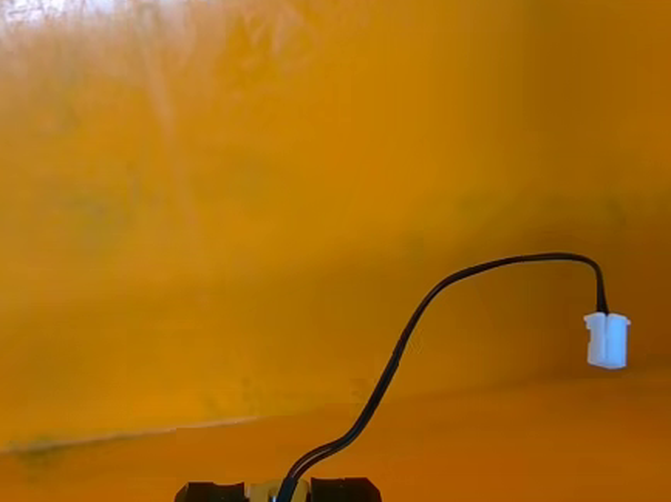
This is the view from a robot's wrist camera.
What's the minimum gripper opening that fits around the white plug?
-> 13 mm
Quick one: depth of the white plug?
Options: 611 mm | 195 mm | 345 mm
-> 195 mm
